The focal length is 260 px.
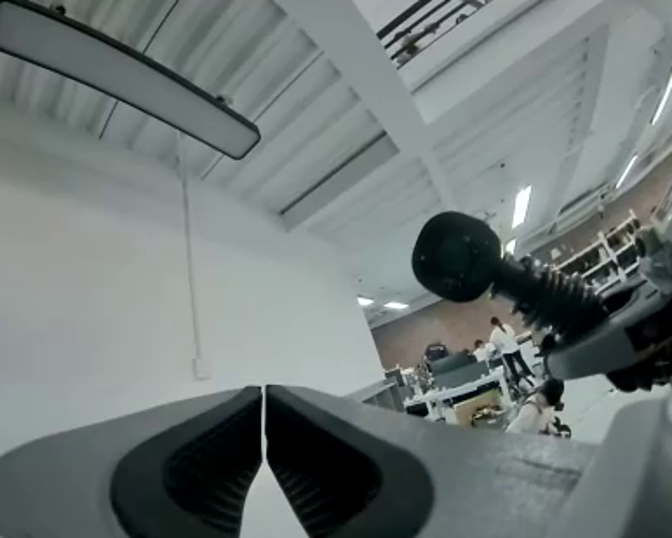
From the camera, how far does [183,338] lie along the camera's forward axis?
3.226 ft

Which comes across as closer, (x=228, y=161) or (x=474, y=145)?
(x=228, y=161)

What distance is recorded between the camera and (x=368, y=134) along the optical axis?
1.815 m

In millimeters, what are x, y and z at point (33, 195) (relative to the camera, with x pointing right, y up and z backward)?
(-1162, 290, -581)

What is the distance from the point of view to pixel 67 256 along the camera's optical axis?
0.655m

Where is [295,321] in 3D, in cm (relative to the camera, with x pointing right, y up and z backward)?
(-26.8, -35.7, -175.1)

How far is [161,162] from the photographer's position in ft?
4.261

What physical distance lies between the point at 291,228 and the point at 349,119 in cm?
100.8

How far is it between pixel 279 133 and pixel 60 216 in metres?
1.309

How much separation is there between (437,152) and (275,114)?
1.564 meters

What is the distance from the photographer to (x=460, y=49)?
1.411m

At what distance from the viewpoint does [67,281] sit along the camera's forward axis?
2.067ft

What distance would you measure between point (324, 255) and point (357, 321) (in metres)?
0.741

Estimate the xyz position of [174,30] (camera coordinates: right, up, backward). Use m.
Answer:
(-0.643, 1.073, -0.756)

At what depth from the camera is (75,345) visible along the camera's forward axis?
1.921ft

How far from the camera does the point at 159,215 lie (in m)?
1.139

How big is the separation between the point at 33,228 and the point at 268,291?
1.309 metres

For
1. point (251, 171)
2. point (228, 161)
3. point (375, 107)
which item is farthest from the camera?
point (251, 171)

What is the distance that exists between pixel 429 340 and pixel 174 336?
5952mm

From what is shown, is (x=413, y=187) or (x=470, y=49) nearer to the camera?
(x=470, y=49)

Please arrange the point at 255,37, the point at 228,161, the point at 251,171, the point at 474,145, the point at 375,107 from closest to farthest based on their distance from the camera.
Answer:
the point at 255,37 < the point at 375,107 < the point at 228,161 < the point at 251,171 < the point at 474,145

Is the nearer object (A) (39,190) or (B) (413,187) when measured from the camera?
(A) (39,190)

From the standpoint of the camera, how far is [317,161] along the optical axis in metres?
1.864
